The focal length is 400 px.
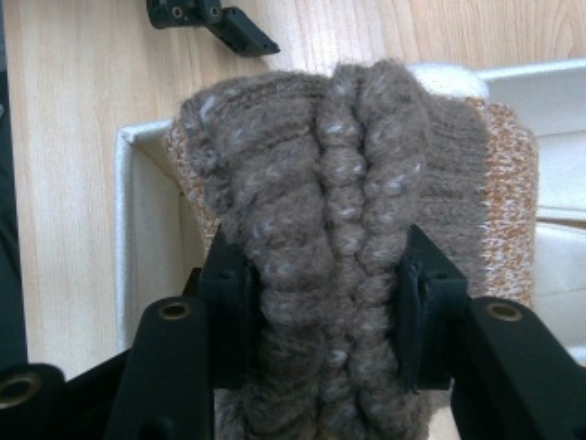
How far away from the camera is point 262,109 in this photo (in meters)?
0.08

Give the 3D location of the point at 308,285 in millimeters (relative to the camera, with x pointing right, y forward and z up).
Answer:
(3, 72, -12)

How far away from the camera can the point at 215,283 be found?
6.9cm

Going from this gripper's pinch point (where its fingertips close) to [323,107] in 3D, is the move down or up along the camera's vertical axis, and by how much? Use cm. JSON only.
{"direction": "up", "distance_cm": 2.9}

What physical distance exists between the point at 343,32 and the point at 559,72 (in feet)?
0.47

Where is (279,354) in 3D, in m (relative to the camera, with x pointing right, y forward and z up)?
(-0.003, 0.073, -0.025)

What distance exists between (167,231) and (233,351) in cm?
13.1

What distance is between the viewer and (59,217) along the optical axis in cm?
23.2

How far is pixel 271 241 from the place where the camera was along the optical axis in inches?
2.83

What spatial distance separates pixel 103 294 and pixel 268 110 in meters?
0.20

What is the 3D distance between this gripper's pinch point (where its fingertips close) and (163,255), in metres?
0.10

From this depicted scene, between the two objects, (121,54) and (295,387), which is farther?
(121,54)

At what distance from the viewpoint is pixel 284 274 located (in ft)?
0.23

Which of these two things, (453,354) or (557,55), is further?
(557,55)

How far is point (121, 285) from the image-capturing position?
132 millimetres

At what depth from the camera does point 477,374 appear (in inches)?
2.43

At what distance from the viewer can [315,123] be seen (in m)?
0.08

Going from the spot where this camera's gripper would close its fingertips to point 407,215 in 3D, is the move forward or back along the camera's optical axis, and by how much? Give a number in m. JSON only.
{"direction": "back", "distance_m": 0.035}

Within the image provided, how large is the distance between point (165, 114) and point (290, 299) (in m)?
0.20

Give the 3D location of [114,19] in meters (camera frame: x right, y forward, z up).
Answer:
(-0.113, 0.246, 0.127)

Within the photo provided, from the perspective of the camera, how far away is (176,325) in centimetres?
6.3

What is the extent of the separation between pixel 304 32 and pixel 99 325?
0.22 metres

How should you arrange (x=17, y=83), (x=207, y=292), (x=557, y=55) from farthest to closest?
(x=557, y=55) > (x=17, y=83) > (x=207, y=292)

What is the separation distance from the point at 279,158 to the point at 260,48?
0.18m

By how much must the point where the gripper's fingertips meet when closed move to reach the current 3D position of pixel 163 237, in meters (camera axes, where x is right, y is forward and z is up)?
(-0.065, 0.072, -0.002)

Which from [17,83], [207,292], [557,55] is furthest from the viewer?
[557,55]

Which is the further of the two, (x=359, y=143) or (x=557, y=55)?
(x=557, y=55)
